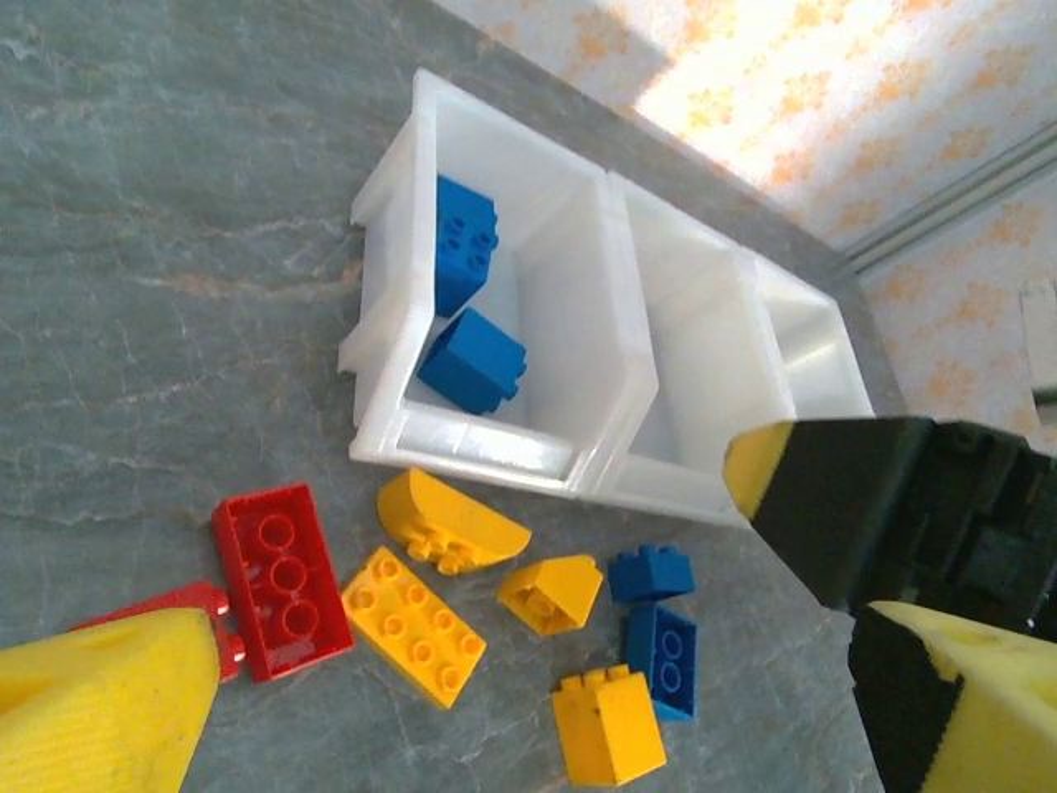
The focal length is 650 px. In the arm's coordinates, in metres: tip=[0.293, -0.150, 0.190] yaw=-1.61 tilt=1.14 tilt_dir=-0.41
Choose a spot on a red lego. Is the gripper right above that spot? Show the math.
Red lego: at (270, 537)
Going straight down, the gripper lands at: (202, 727)
Offset right in the image ~ 0.005 m
Offset up in the image ~ 0.061 m
Image right, in the arm's axes = (cos(yaw), sin(yaw)) = (cos(-1.61), sin(-1.61)) = (-0.039, -0.999)
Image up, in the arm's axes = (-sin(yaw), cos(yaw)) = (0.999, -0.039)
Move = offset right * image right + offset up * image up = 0.005 * (-0.039, -0.999) + 0.061 * (0.999, -0.039) = (0.061, -0.007) m
Target = tip + move = (0.293, -0.150) + (0.061, -0.007) = (0.354, -0.157) m
Distance to move = sqrt(0.061**2 + (-0.007)**2) = 0.061 m
Lined up (within 0.02 m)? 0.061 >= 0.02, so no
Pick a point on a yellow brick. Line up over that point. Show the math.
Yellow brick: at (390, 607)
Going straight down, the gripper lands at: (202, 727)
Offset right in the image ~ 0.059 m
Offset up in the image ~ 0.046 m
Image right, in the arm's axes = (cos(yaw), sin(yaw)) = (cos(-1.61), sin(-1.61)) = (-0.039, -0.999)
Image up, in the arm's axes = (-sin(yaw), cos(yaw)) = (0.999, -0.039)
Move = offset right * image right + offset up * image up = 0.059 * (-0.039, -0.999) + 0.046 * (0.999, -0.039) = (0.044, -0.061) m
Target = tip + move = (0.293, -0.150) + (0.044, -0.061) = (0.337, -0.211) m
Distance to move = sqrt(0.044**2 + (-0.061)**2) = 0.075 m
Lined up already (within 0.02 m)? 0.075 >= 0.02, so no
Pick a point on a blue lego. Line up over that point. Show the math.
Blue lego: at (663, 636)
Going straight down, the gripper lands at: (202, 727)
Offset right in the image ~ 0.203 m
Offset up in the image ~ 0.050 m
Image right, in the arm's axes = (cos(yaw), sin(yaw)) = (cos(-1.61), sin(-1.61)) = (-0.039, -0.999)
Image up, in the arm's axes = (-sin(yaw), cos(yaw)) = (0.999, -0.039)
Move = offset right * image right + offset up * image up = 0.203 * (-0.039, -0.999) + 0.050 * (0.999, -0.039) = (0.042, -0.205) m
Target = tip + move = (0.293, -0.150) + (0.042, -0.205) = (0.335, -0.355) m
Distance to move = sqrt(0.042**2 + (-0.205)**2) = 0.209 m
Lined up already (within 0.02 m)? 0.209 >= 0.02, so no
